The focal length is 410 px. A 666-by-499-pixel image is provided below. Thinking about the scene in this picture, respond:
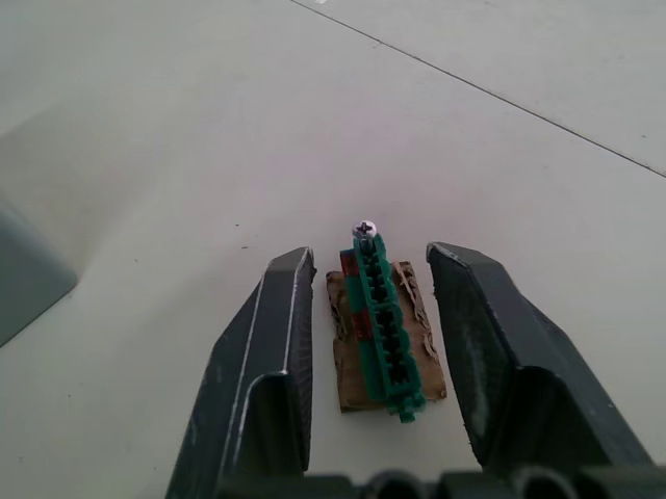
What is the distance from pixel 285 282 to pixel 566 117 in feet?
0.51

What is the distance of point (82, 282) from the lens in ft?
0.46

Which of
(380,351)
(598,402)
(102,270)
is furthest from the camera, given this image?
(102,270)

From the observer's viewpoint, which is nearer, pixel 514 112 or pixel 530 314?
pixel 530 314

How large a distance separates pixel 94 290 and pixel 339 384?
3.52 inches

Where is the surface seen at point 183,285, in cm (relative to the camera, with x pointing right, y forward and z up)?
(-4.9, 13.4, -1.3)

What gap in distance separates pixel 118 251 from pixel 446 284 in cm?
11.6

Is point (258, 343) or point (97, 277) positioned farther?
point (97, 277)

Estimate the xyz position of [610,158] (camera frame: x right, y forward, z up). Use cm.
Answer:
(10.6, 15.7, 3.3)

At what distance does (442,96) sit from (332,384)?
137mm

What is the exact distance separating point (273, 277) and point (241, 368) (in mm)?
21

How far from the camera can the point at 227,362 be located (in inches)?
2.45

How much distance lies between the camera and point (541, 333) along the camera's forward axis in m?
0.06

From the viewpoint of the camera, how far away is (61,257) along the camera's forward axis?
13.4 centimetres

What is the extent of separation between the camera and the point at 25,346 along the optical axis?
0.13 metres

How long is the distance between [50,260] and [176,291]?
39 millimetres

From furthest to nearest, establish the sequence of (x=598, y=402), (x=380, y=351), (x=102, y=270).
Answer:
1. (x=102, y=270)
2. (x=380, y=351)
3. (x=598, y=402)

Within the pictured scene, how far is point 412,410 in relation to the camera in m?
0.10

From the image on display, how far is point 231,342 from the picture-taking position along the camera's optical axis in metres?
0.07

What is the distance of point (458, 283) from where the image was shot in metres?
0.08

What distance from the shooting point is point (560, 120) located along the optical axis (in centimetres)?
17.1

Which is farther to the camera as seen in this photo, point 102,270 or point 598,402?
point 102,270

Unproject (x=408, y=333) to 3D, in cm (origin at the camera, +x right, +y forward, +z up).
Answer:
(2.0, 11.2, -2.4)
